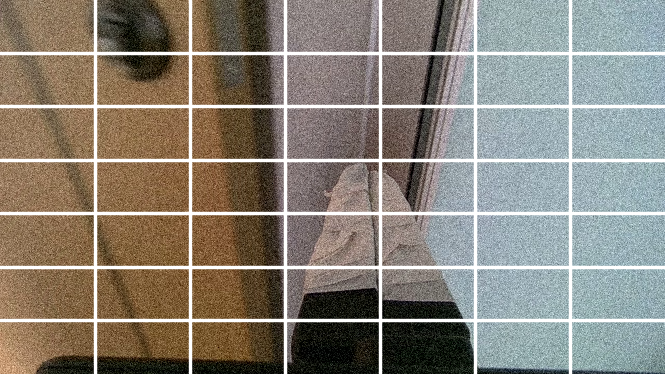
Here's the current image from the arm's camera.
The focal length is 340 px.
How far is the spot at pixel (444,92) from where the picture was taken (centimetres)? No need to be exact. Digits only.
28
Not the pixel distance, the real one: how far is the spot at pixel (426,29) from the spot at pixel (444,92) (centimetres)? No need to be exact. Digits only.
5
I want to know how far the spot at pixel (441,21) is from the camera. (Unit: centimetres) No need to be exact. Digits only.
25
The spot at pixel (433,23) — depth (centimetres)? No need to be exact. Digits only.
26
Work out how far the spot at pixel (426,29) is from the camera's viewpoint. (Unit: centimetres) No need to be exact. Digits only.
26
